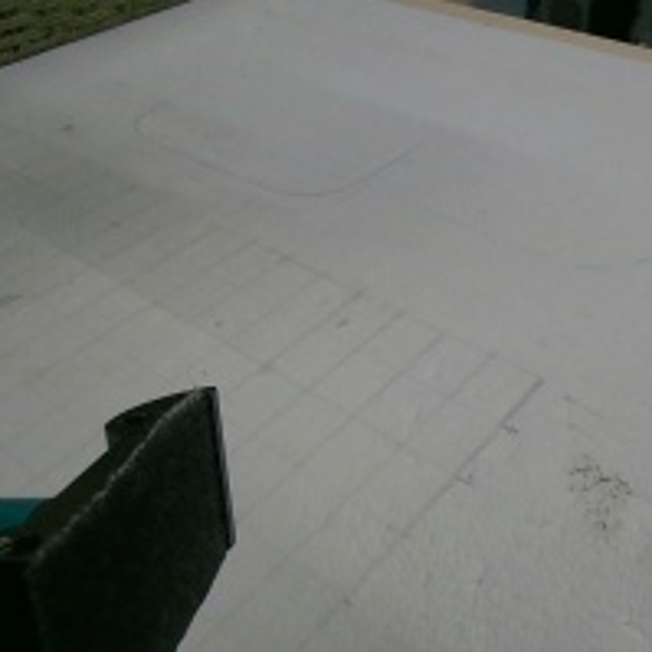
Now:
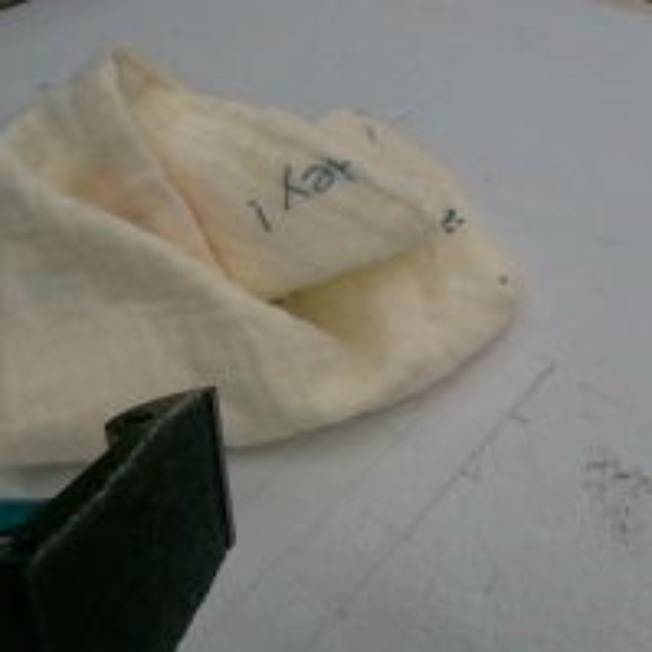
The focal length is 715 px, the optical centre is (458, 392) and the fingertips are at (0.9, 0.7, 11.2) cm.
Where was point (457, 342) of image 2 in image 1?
[451, 360]
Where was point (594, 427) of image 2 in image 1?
[578, 436]
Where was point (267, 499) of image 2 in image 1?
[276, 501]
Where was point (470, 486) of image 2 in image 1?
[464, 489]
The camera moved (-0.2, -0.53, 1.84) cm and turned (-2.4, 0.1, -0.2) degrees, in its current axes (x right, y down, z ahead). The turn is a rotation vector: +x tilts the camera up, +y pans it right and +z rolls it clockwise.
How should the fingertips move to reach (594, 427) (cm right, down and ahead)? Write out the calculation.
In image 1: (578, 436)
Lens distortion: small
Corrected for the turn = (578, 436) rotated by (2.4, -0.1, 0.2) degrees = (576, 406)
Shift in y = 406 − 427 = -21 px
Pixels from centre = 406 − 392 = 14 px
Depth = (focal length × move down − pixels from centre × move ahead) / shift = (715 × (-0.53) − 14 × 1.84) / (-21) = (-378.95 − 25.76) / (-21) = -404.71 / (-21) = 19.3 cm
Right of the camera = (x − centre x) × depth / focal length = (594 − 458) × 19.3 / 715 = 3.7 cm
Down from the camera = (y − centre y) × depth / focal length = (427 − 392) × 19.3 / 715 = 0.9 cm
Offset = (right, down, depth) − fingertips = (3.7, 0.9, 19.3) − (0.9, 0.7, 11.2) = (2.8, 0.2, 8.1) cm
Between the fingers? no
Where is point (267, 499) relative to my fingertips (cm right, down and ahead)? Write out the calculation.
In image 1: (276, 501)
Lens distortion: small
Corrected for the turn = (276, 501) rotated by (2.4, -0.1, 0.2) degrees = (275, 470)
Shift in y = 470 − 499 = -29 px
Pixels from centre = 470 − 392 = 78 px
Depth = (focal length × move down − pixels from centre × move ahead) / shift = (715 × (-0.53) − 78 × 1.84) / (-29) = (-378.95 − 143.52) / (-29) = -522.47 / (-29) = 18.0 cm
Right of the camera = (x − centre x) × depth / focal length = (267 − 458) × 18.0 / 715 = -4.8 cm
Down from the camera = (y − centre y) × depth / focal length = (499 − 392) × 18.0 / 715 = 2.7 cm
Offset = (right, down, depth) − fingertips = (-4.8, 2.7, 18.0) − (0.9, 0.7, 11.2) = (-5.7, 2.0, 6.8) cm
Between the fingers? no
